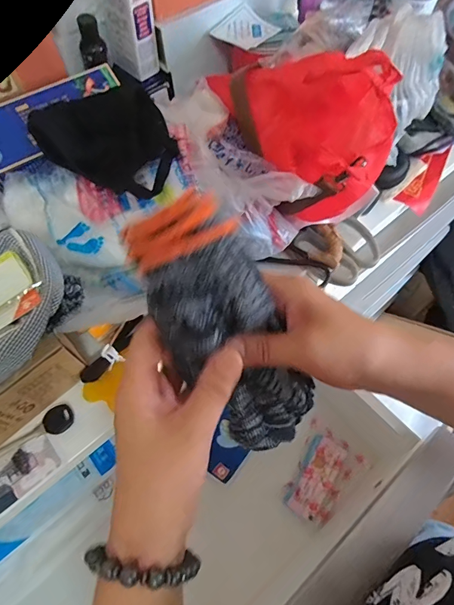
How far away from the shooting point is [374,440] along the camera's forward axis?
0.529 meters

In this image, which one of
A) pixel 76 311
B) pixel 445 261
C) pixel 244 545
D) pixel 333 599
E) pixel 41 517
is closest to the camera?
pixel 76 311

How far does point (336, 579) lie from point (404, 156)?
0.495 metres

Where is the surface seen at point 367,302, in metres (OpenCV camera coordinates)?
(0.369, 0.001, 1.014)

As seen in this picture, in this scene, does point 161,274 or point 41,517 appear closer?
point 161,274

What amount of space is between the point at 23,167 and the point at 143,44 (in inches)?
8.07

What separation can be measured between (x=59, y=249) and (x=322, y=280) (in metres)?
0.284

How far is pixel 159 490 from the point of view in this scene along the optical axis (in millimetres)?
206

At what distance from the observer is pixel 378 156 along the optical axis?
0.339 metres

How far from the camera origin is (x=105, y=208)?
358mm

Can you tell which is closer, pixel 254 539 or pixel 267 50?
pixel 267 50

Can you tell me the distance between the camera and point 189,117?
38.6 cm

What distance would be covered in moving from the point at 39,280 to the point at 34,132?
141 millimetres

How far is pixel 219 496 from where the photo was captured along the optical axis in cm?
53.5

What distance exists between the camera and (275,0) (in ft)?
1.622

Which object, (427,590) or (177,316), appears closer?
(177,316)

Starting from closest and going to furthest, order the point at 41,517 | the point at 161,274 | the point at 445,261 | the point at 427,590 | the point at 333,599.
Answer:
the point at 161,274 < the point at 427,590 < the point at 333,599 < the point at 41,517 < the point at 445,261

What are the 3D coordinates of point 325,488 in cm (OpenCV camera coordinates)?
(12.2, 23.2, 47.9)

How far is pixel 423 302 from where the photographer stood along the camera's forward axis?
51.02 inches

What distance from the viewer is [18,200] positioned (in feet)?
1.189

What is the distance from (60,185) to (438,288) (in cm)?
105.2

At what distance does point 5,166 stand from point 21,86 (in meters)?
0.096

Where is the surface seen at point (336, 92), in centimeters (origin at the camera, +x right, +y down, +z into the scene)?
(9.3, -17.8, 32.6)
